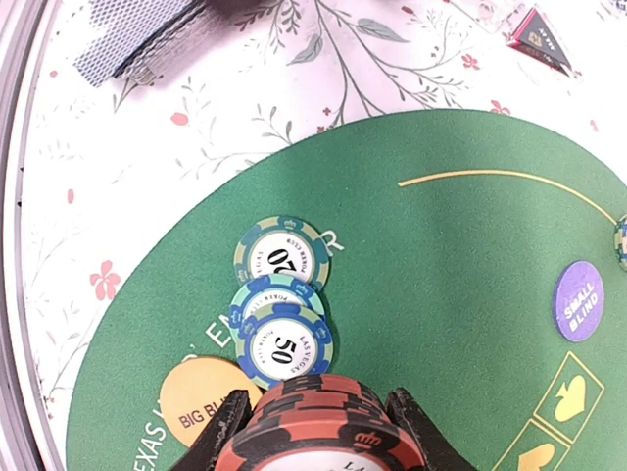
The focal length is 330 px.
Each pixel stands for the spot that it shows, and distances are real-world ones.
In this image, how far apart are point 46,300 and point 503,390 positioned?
0.788 feet

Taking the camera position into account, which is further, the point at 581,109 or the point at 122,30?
the point at 581,109

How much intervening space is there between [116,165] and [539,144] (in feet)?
0.760

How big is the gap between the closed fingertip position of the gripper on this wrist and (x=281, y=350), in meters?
0.039

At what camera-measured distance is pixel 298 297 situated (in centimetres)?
13.3

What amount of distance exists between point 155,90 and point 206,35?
0.043 meters

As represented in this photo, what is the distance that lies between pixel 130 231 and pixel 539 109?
241 millimetres

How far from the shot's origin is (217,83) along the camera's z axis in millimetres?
152

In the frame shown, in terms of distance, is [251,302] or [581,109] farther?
[581,109]

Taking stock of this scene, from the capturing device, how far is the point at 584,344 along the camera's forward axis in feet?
0.486

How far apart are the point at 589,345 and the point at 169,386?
23.3 centimetres

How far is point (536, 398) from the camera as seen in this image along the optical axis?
142 mm

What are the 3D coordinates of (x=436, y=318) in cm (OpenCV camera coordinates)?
(5.6, 3.9, 14.4)

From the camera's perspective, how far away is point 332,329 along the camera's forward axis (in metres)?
0.140

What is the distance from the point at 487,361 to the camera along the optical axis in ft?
0.469

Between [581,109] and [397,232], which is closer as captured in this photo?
[397,232]

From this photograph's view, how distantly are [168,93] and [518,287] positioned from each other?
8.08 inches

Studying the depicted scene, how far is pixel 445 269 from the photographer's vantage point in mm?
147

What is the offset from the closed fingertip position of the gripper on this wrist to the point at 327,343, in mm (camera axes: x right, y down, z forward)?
(4, -8, 37)

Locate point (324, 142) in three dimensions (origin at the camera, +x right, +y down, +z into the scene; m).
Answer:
(0.004, -0.042, 0.150)

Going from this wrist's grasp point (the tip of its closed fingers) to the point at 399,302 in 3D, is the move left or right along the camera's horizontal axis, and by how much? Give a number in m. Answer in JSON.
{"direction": "right", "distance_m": 0.036}

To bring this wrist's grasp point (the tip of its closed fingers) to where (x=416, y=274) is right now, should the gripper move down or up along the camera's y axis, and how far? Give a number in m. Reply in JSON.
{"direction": "up", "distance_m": 0.034}

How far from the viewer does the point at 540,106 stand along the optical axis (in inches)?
6.61

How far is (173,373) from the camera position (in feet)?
0.423

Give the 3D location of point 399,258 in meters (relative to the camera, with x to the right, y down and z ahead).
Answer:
(0.037, 0.011, 0.146)
